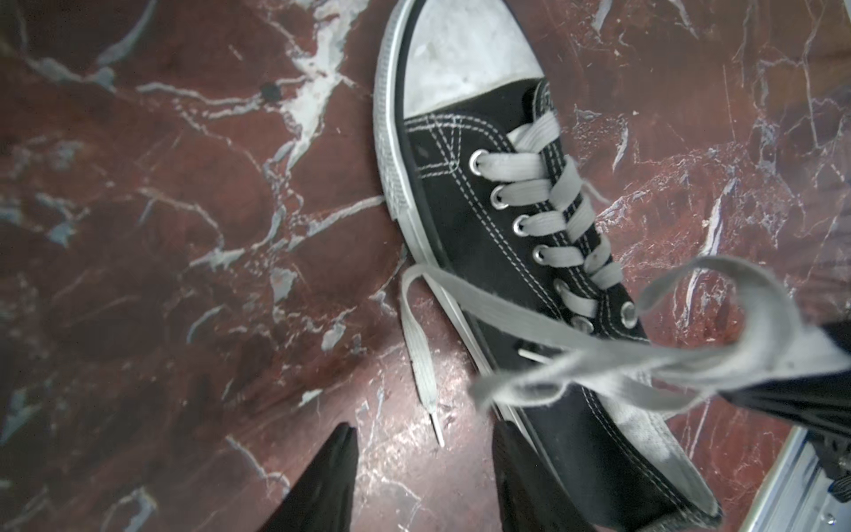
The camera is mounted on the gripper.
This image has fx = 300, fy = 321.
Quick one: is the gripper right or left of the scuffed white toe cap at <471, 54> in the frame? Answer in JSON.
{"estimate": "left"}

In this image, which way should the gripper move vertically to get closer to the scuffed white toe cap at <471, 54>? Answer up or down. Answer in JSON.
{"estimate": "up"}

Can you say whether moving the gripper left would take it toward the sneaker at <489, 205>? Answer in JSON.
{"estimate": false}

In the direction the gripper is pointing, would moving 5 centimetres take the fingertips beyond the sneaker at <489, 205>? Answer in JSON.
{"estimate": false}

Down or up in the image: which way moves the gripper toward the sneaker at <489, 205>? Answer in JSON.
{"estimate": "up"}

